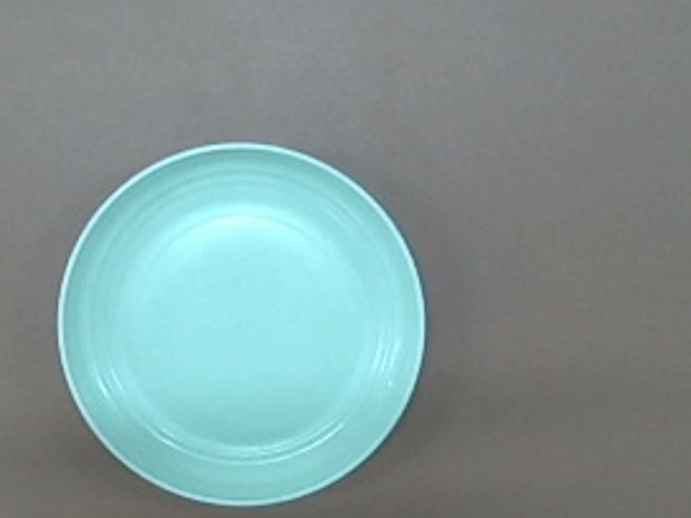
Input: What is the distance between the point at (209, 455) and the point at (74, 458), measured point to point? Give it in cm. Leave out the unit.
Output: 7.9
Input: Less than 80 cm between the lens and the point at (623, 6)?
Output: Yes
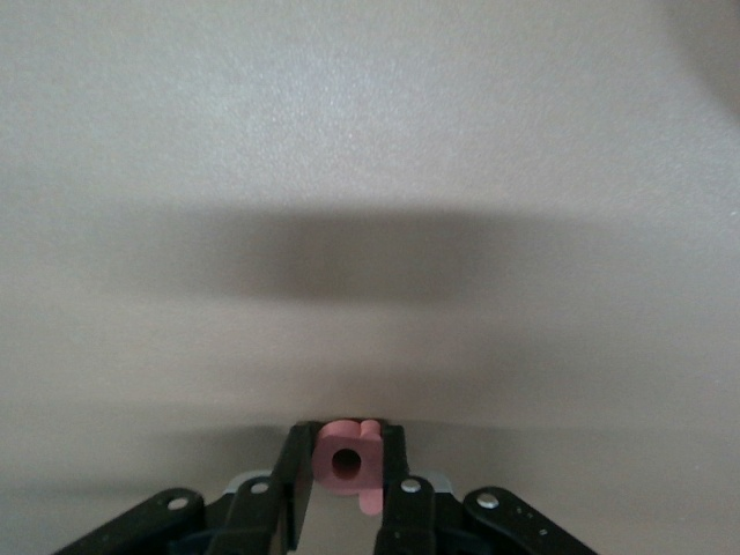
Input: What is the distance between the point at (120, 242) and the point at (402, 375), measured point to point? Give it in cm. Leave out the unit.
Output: 10.1
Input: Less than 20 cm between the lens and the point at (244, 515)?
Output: Yes
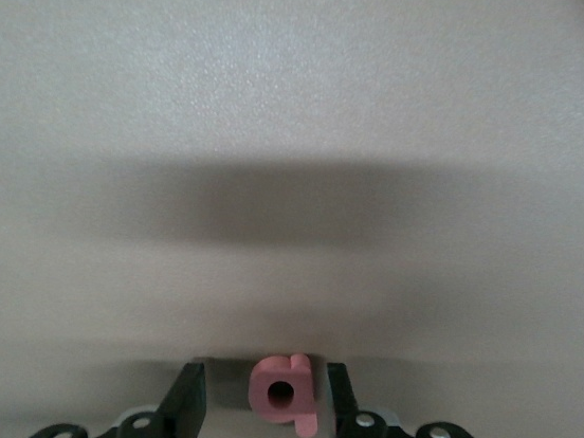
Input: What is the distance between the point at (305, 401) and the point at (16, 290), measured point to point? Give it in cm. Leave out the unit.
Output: 11.3
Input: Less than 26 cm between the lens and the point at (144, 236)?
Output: Yes
